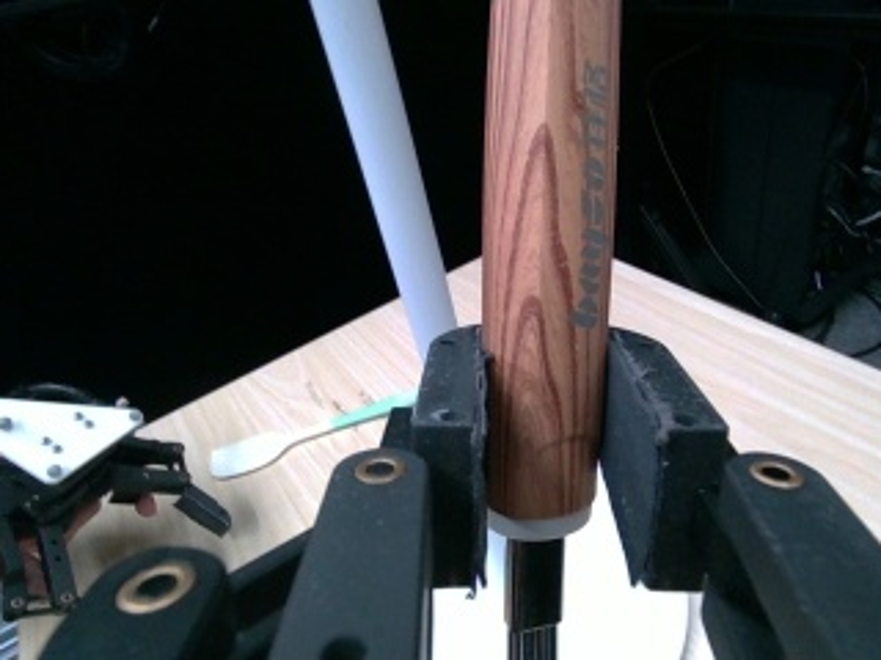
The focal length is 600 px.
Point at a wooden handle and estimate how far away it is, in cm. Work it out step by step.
Pixel: (552, 116)
Edge pixels: (481, 257), (608, 261)
Apparent size = √((608 − 481)² + (261 − 257)²) = 127 px
Actual size ≈ 1.9 cm
Distance from the camera = focal length × actual size ÷ apparent size = 600 × 1.9 ÷ 127 = 9.0 cm
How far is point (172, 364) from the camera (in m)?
1.12
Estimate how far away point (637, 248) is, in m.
1.63
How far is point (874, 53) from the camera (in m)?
1.33
